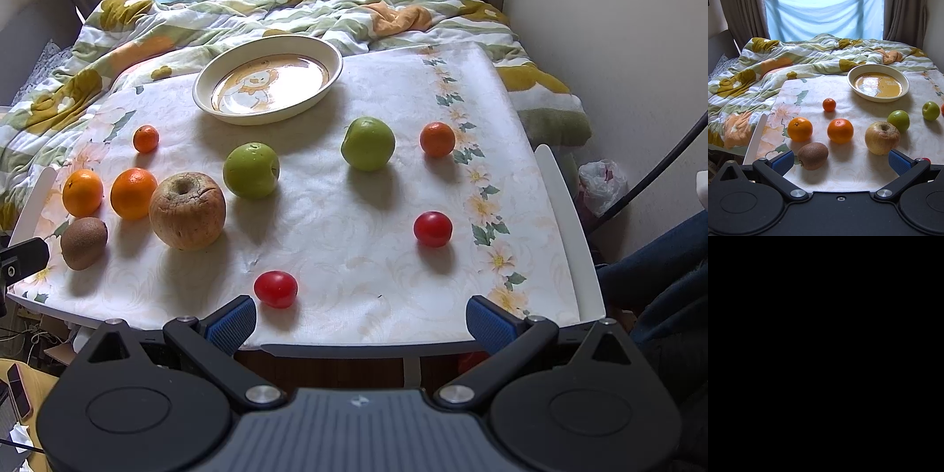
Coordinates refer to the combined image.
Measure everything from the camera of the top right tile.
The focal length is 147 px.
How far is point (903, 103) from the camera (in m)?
0.404
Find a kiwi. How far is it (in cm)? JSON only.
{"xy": [813, 156], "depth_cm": 26.5}
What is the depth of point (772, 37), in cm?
137.2
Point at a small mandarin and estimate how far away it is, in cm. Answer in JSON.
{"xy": [829, 104], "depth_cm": 37.9}
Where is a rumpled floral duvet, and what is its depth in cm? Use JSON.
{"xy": [763, 68], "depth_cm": 87.5}
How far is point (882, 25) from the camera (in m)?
1.395
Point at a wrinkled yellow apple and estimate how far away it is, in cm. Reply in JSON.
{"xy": [882, 138], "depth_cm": 26.0}
